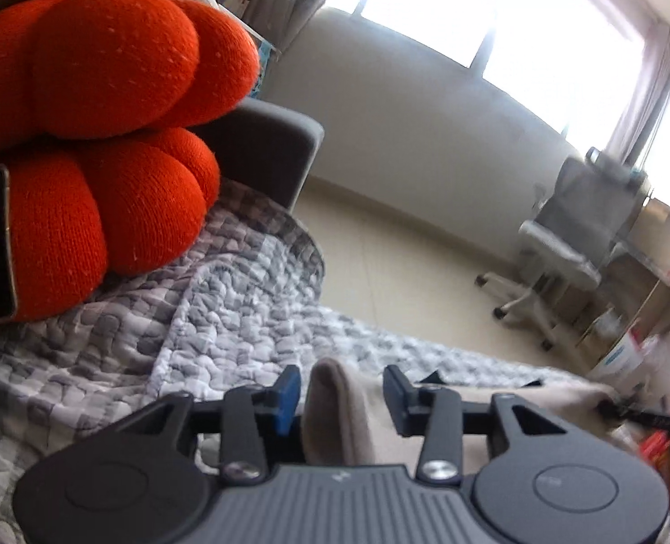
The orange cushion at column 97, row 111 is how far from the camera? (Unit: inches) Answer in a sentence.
The distance between the lens and the orange cushion at column 97, row 111 is 5.9 inches.
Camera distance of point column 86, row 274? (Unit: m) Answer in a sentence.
From the viewpoint of this photo, point column 86, row 274 is 0.173 metres away.
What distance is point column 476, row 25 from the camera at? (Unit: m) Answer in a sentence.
Relative to the camera, point column 476, row 25 sits at a depth of 1.458 metres.
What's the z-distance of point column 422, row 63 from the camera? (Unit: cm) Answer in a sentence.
The z-distance from the camera to point column 422, row 63 is 160.0 centimetres.
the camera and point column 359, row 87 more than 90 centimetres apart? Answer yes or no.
Yes
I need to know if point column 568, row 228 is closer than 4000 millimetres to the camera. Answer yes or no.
Yes
